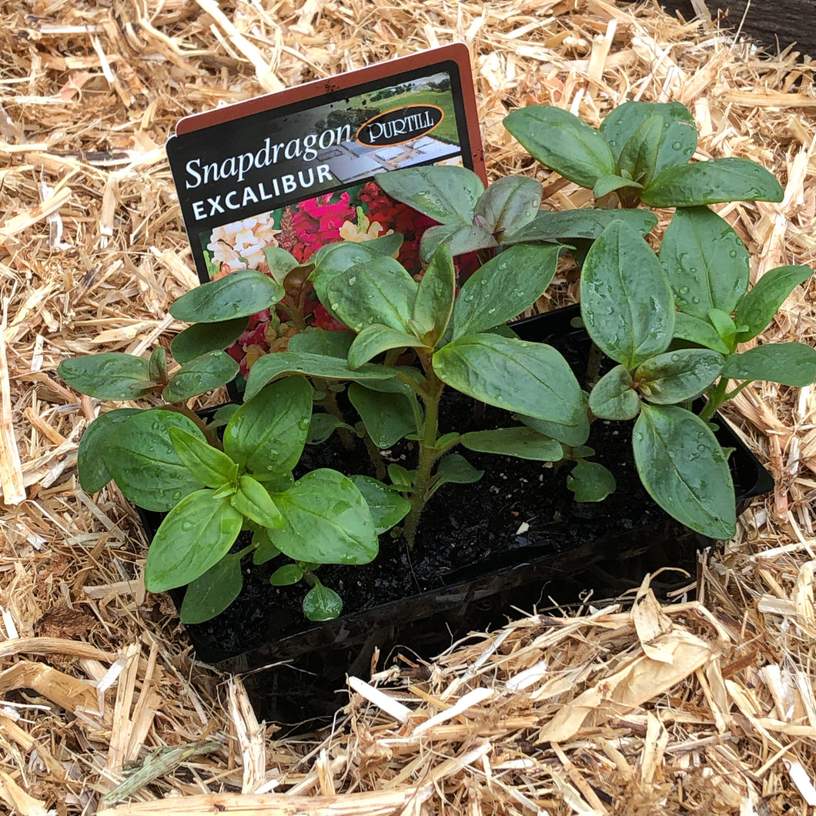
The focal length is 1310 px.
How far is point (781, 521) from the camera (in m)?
0.344
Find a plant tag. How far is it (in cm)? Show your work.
Pixel: (319, 173)
Edge pixels: (194, 252), (471, 75)
Apparent span = sqrt((471 - 194)^2 + (252 - 75)^2) = 329 px
True span: about 8.3 cm
Distance from the camera = focal length * true span / apparent span = 1310 * 8.3 / 329 = 33.0 cm
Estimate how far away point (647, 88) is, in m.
0.441
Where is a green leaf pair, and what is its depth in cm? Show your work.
Pixel: (639, 155)
Edge pixels: (504, 123), (780, 189)
Apparent span = sqrt((780 - 504)^2 + (189 - 123)^2) = 284 px
True span: about 7.1 cm
Distance from the camera = focal length * true span / apparent span = 1310 * 7.1 / 284 = 32.8 cm
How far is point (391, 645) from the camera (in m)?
0.324
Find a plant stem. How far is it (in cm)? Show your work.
Pixel: (425, 450)
Edge pixels: (412, 546), (429, 357)
Apparent span = sqrt((429 - 412)^2 + (546 - 357)^2) = 190 px
True span: about 4.3 cm
Distance from the camera = focal length * true span / apparent span = 1310 * 4.3 / 190 = 29.6 cm
